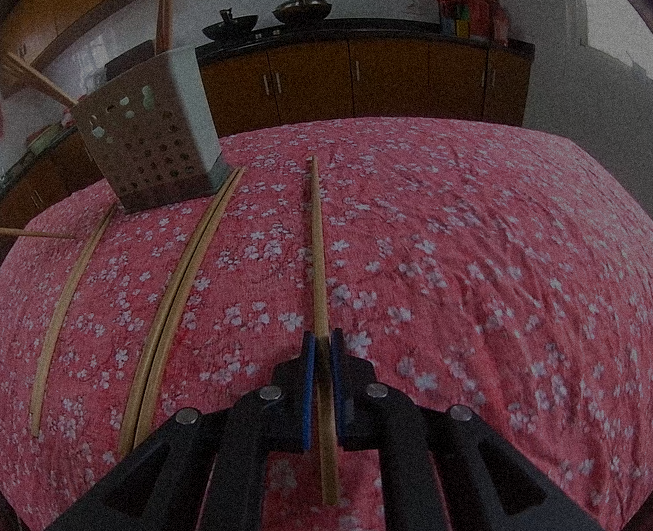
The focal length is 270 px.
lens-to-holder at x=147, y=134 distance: 177 millimetres
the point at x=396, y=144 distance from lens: 270 millimetres
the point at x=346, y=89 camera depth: 1126 millimetres
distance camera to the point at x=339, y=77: 1071 millimetres
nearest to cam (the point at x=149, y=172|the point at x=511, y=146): the point at x=149, y=172
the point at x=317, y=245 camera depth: 169 millimetres
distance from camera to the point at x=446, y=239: 168 millimetres
